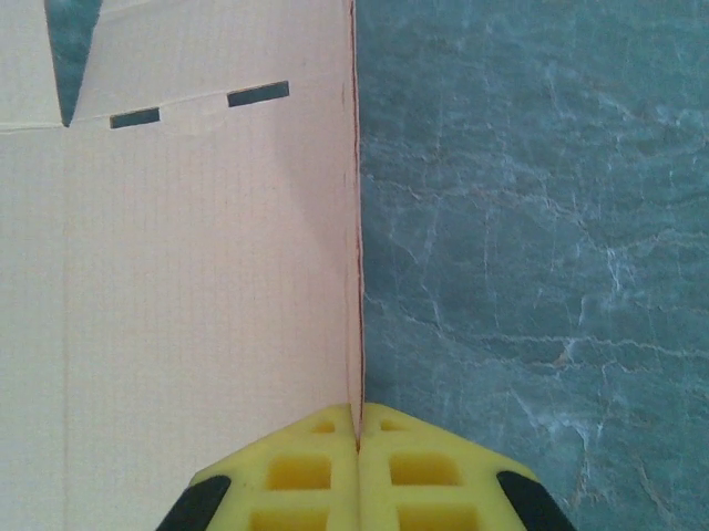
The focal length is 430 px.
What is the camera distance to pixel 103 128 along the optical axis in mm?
142

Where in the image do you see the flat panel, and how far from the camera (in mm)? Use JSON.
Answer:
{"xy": [167, 288], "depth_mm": 132}

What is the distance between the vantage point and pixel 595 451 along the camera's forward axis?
0.519 ft

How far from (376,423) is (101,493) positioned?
10.6 cm

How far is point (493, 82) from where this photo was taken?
0.21 meters

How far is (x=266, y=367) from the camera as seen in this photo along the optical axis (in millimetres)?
121

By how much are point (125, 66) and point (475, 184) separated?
141 mm

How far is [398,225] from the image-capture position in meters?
0.18

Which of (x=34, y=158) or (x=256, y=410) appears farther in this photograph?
(x=34, y=158)

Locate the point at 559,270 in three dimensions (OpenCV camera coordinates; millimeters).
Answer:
(84, 4, 180)

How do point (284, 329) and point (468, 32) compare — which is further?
point (468, 32)

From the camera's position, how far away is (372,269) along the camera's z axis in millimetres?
179

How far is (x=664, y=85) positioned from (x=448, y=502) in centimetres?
23.6

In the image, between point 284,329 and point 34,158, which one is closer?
point 284,329

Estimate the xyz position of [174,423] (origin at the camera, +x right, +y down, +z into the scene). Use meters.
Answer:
(-0.055, 0.048, 0.129)

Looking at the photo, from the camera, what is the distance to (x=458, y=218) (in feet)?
0.61

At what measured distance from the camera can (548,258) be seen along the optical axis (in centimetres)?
18.1

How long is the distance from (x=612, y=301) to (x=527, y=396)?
2.13 inches
